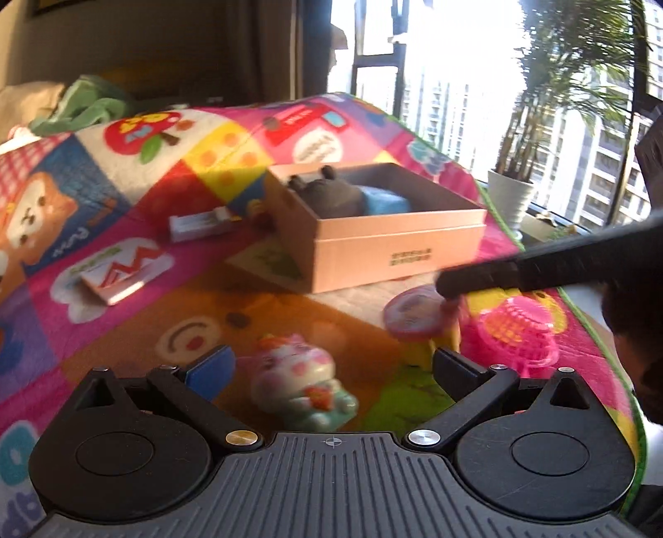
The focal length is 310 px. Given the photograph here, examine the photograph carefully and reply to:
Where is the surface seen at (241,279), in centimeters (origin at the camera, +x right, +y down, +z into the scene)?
(-8.5, 0.7, 28.6)

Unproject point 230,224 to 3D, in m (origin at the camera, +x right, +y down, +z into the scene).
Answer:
(-0.125, -0.059, 0.368)

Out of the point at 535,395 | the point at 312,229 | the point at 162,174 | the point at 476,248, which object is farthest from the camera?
the point at 162,174

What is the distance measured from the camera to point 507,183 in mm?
1475

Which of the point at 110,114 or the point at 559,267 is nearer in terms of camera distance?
the point at 559,267

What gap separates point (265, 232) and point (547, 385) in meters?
0.34

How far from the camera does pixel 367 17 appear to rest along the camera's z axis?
7.876 ft

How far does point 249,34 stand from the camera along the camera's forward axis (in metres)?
0.67

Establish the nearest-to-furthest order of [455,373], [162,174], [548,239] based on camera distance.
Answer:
[455,373] < [162,174] < [548,239]

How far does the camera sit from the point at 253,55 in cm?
70.9

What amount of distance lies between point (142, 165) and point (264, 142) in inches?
7.40

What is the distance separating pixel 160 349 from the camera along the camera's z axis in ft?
0.66

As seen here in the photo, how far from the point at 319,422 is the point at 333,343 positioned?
0.09 m

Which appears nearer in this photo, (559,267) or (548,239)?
(559,267)

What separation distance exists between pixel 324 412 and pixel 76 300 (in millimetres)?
266

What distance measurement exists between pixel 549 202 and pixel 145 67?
234.8 centimetres

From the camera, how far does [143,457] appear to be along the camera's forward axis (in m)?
0.05

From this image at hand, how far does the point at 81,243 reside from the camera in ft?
1.06

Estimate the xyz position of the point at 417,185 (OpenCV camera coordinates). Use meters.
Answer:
(0.120, -0.120, 0.407)

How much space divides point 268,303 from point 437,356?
0.542 feet

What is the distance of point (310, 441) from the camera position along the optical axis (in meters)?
0.06

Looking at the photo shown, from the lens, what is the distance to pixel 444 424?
0.215ft

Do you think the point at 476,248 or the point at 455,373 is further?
the point at 476,248
